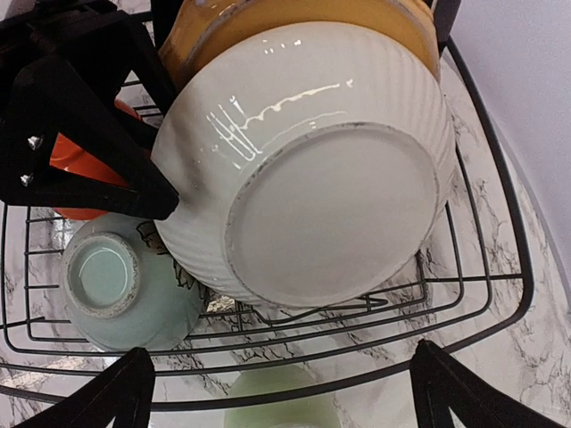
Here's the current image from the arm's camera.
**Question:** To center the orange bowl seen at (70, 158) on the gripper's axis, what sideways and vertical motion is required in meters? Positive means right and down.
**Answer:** (-0.153, -0.040)

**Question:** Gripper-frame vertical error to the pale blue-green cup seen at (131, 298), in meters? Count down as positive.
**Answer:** 0.031

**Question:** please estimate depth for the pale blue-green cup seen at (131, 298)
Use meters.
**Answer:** 0.164

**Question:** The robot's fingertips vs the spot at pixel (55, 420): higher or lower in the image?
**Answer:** higher

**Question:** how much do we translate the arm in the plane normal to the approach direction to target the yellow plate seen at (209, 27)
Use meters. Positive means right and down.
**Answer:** (-0.034, -0.109)

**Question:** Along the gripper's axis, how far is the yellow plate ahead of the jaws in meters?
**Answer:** 0.086

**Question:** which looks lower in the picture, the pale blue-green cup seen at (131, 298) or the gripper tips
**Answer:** the gripper tips

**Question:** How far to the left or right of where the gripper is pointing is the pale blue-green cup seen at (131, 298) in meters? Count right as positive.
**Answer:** -0.090

